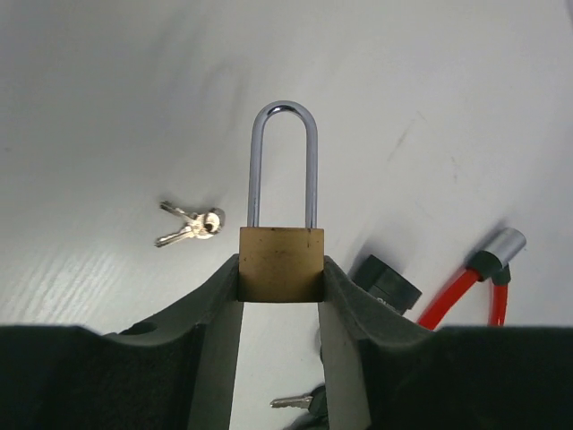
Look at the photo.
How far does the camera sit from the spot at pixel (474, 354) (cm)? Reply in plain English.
The camera sees the spot at pixel (474, 354) at a depth of 3.4 centimetres.
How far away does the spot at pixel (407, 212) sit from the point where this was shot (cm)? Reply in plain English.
The spot at pixel (407, 212) has a depth from the camera of 27.0 centimetres.
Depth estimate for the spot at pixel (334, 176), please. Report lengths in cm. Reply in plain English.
The spot at pixel (334, 176) lies at roughly 22.6 centimetres from the camera.
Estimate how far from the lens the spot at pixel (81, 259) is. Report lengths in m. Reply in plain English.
The range from the camera to the spot at pixel (81, 259) is 0.167 metres.
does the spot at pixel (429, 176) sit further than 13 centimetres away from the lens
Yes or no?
yes
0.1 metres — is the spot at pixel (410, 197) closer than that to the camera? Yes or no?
no
